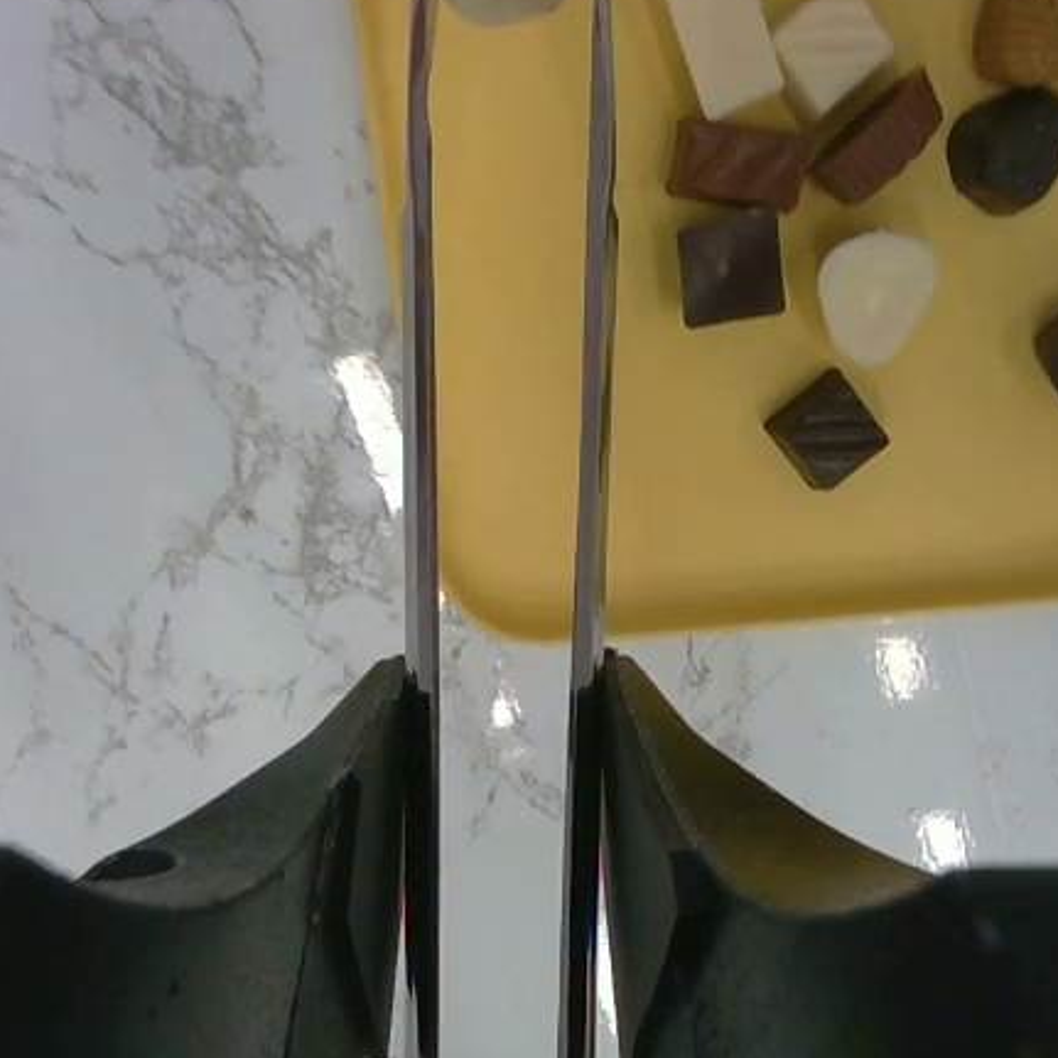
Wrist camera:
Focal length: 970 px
Any idea how far the chocolate at column 826, row 430 is from the yellow tray at column 995, row 501 in centimeters? Round it.
=> 6 centimeters
Can the hand, opened 4 centimeters, get around the chocolate at column 826, row 430?
=> yes
